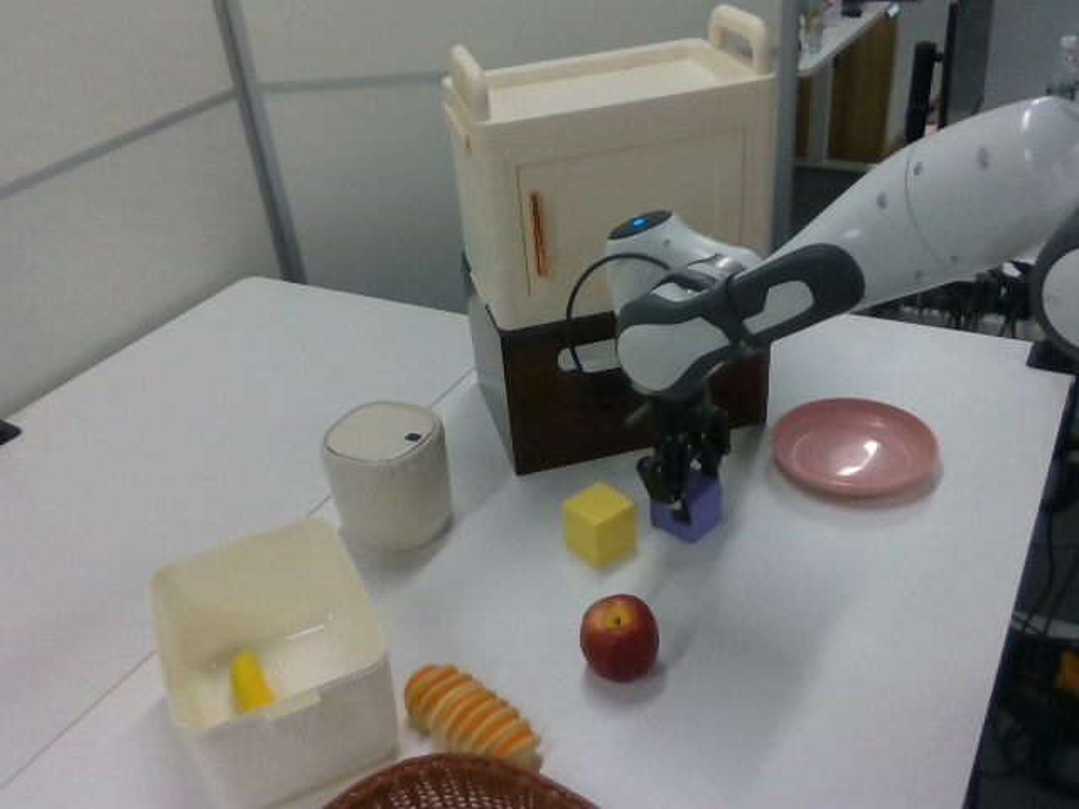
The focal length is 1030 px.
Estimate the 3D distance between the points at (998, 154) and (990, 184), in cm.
2.0
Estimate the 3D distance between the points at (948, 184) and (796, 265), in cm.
12.4
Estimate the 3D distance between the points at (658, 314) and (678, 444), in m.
0.255
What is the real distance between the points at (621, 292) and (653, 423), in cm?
16.1
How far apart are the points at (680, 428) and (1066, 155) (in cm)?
49.8
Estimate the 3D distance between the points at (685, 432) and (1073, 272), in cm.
51.3
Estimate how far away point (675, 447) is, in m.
1.114
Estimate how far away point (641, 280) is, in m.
1.003
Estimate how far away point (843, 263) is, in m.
0.777
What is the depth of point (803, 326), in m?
0.816
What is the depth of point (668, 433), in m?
1.097
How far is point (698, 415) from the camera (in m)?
1.090
